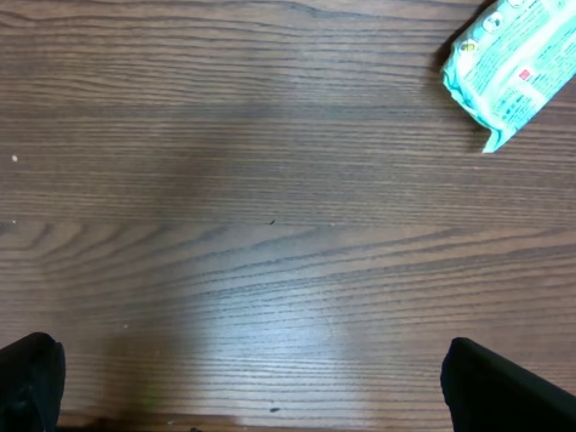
viewer distance to the spot at [557, 279] - 33.2 centimeters
est. distance the spot at [123, 51] to the spot at [386, 84] - 18.6 centimeters
the spot at [271, 211] depth (from camera) - 30.4 centimeters
the spot at [386, 84] z-depth - 28.3 centimeters
